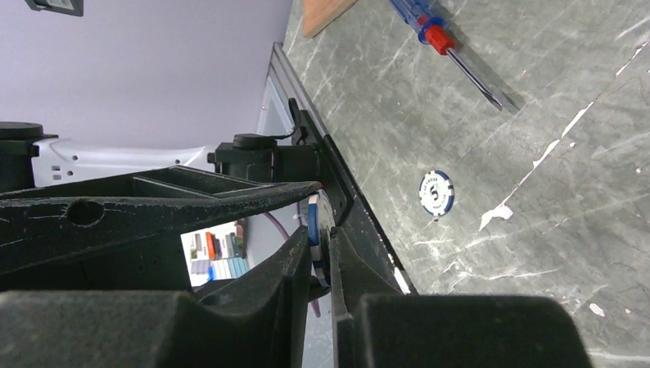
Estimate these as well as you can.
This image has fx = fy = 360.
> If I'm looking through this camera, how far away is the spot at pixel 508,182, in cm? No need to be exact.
The spot at pixel 508,182 sits about 25 cm away.
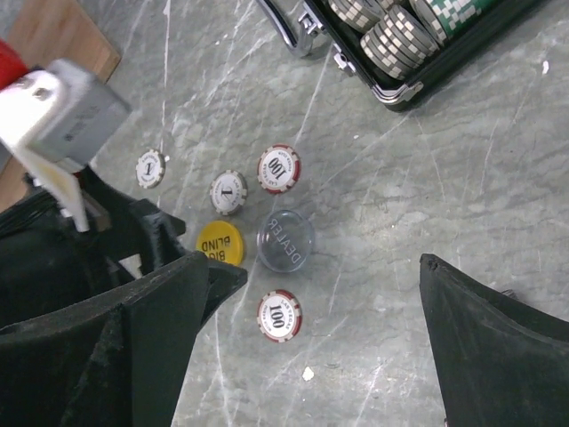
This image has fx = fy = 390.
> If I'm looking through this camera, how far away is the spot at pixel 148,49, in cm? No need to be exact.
The spot at pixel 148,49 sits about 43 cm away.
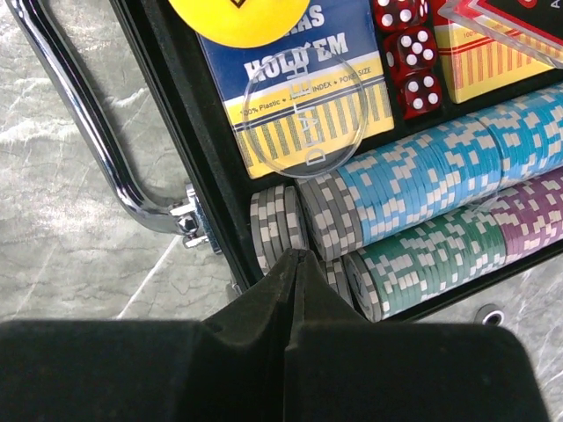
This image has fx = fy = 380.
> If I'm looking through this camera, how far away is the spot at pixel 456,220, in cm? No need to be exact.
The spot at pixel 456,220 sits about 18 cm away.
